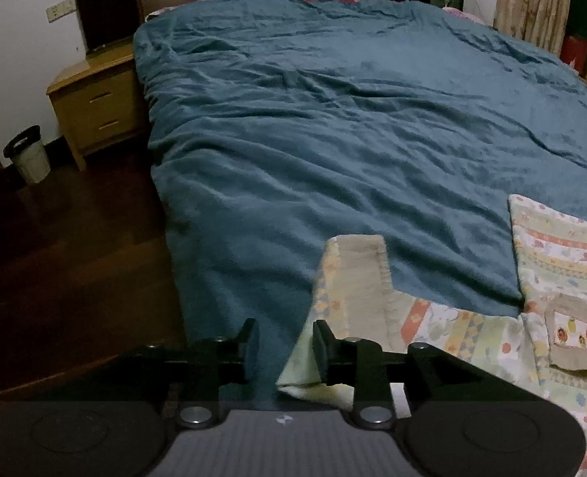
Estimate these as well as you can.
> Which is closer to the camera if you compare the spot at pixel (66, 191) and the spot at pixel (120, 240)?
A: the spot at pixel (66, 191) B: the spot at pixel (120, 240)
B
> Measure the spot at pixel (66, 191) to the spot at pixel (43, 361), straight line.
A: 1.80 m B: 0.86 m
B
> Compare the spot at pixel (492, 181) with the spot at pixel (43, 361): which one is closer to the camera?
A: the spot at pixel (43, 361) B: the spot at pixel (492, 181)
B
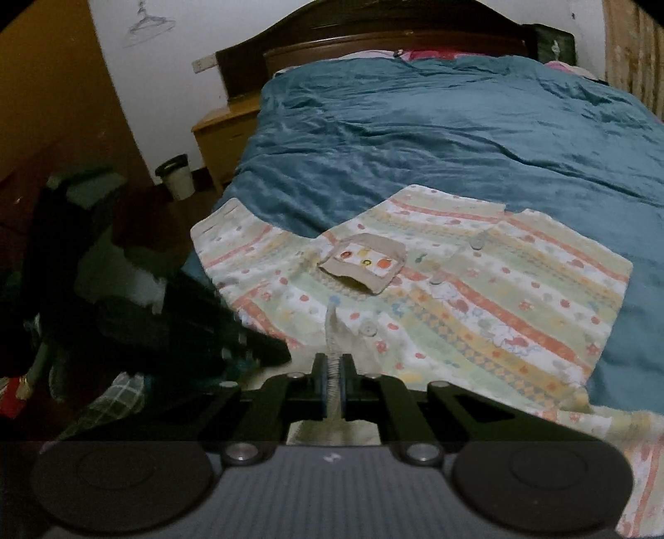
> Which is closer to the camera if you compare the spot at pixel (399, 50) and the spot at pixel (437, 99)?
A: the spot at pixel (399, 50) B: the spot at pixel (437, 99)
B
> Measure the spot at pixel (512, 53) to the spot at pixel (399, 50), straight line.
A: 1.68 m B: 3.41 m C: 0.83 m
C
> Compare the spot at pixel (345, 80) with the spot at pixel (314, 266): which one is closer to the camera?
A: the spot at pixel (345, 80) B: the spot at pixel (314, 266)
B
